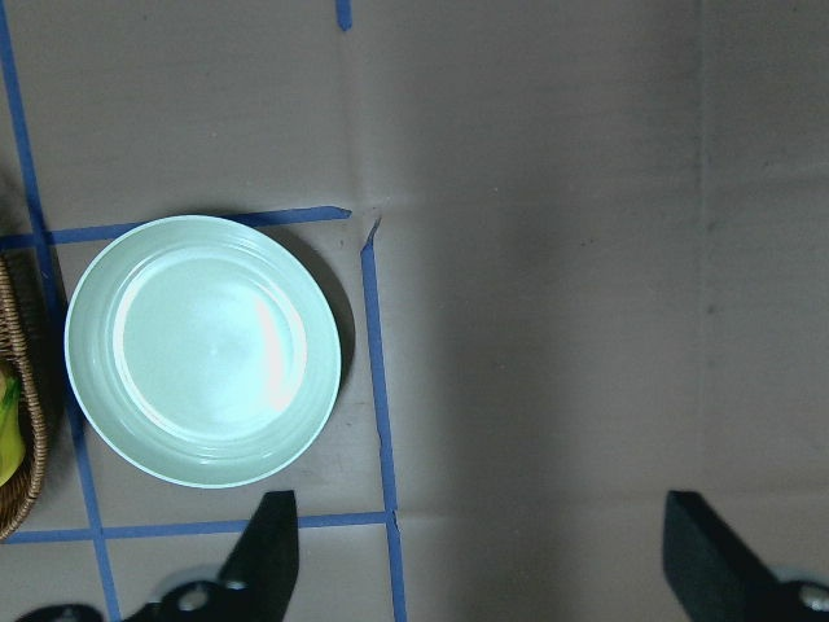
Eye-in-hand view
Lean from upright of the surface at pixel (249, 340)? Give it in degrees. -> Approx. 90 degrees.
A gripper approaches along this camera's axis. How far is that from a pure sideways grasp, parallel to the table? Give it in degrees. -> Approx. 81 degrees.
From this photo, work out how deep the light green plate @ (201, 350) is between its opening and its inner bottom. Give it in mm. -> Approx. 19 mm.
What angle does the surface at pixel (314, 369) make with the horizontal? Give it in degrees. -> Approx. 23 degrees.
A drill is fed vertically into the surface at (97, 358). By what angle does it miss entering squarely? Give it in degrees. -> Approx. 36 degrees.
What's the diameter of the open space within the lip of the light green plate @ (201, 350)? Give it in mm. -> Approx. 187 mm.
